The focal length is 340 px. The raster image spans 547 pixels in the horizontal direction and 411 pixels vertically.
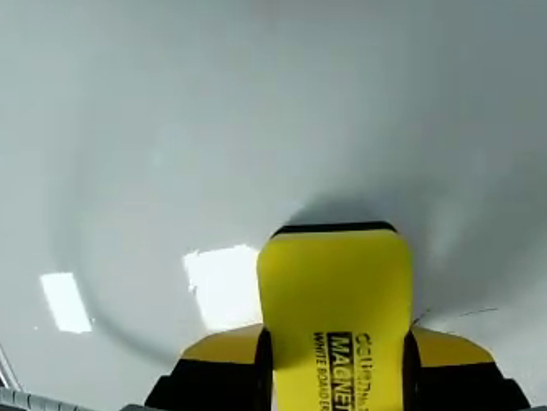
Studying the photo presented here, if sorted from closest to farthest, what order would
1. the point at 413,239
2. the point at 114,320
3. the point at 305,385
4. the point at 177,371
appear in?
the point at 177,371 → the point at 305,385 → the point at 413,239 → the point at 114,320

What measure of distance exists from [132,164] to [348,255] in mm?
108

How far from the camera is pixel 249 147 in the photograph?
0.134m

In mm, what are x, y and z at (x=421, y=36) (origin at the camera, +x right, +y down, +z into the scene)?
(55, -65, 111)

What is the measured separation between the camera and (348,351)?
0.312 feet

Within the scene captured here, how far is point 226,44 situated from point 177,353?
145mm

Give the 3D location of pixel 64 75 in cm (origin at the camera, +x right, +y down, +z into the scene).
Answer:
(-12.3, -6.9, 15.8)

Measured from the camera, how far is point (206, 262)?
145mm

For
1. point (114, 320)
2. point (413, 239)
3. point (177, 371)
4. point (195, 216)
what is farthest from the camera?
point (114, 320)

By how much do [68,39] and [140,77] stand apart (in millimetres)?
69

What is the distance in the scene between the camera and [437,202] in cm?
11.8

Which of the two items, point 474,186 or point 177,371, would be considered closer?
point 177,371

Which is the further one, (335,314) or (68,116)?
(68,116)

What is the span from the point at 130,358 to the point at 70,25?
0.189 metres

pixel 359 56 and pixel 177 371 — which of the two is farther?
pixel 359 56

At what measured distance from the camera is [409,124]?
11.7cm

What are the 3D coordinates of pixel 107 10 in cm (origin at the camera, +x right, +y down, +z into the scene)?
(-9.4, -10.0, 14.7)

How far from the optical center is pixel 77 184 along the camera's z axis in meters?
0.161

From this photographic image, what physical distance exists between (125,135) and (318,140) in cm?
9.1

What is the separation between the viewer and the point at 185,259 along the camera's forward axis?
0.147 meters

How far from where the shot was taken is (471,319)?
0.391 feet

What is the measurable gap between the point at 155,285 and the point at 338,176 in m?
0.099

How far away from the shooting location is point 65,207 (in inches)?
6.51
